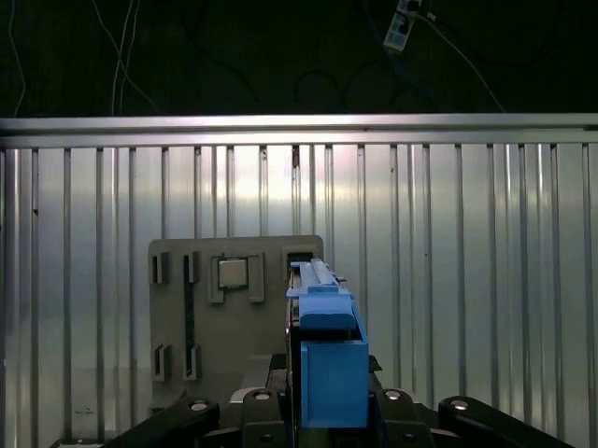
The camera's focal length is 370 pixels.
1. Is the gap between the camera and the disk at (322, 350) smaller than 30 cm? Return JSON.
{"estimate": true}
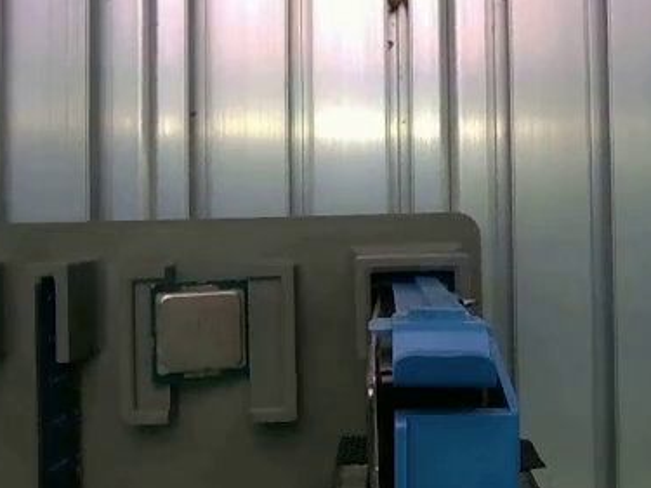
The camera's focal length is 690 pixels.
2. Is the gap between the camera and the grey fixture tray at (46, 254) smaller than 40 cm? Return JSON.
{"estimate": true}
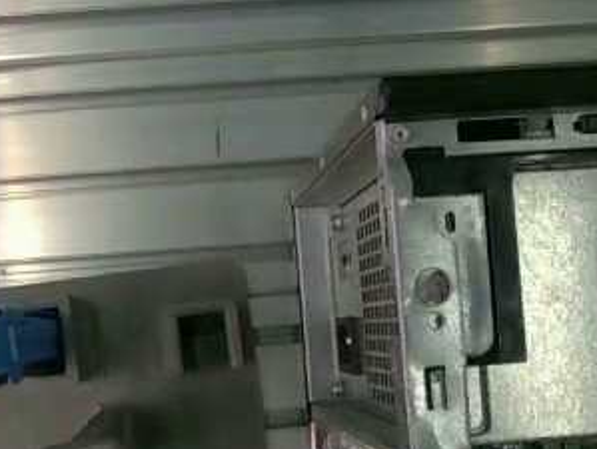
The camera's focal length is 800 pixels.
3. Is the gap between the camera and the spot at pixel (144, 350) smaller than 80 cm? Return JSON.
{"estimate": true}
